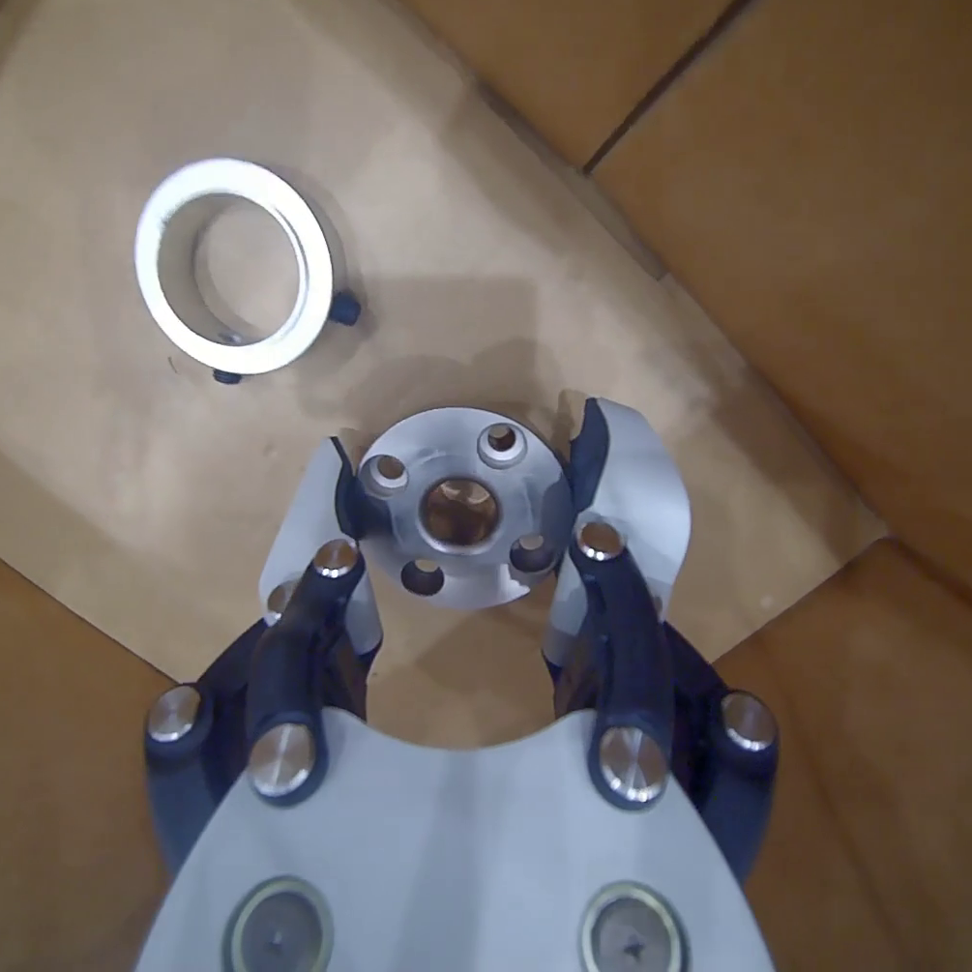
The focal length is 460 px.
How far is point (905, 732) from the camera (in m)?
0.103
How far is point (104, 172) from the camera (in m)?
0.114
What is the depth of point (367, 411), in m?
0.132
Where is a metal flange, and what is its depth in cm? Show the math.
Location: (464, 511)
Opposite edges: (462, 408), (470, 609)
Size in pixels = √((470 - 462)² + (609 - 408)²) = 201 px
True size ≈ 5.1 cm
Depth = focal length × true size / size in pixels = 460 × 5.1 / 201 = 11.7 cm
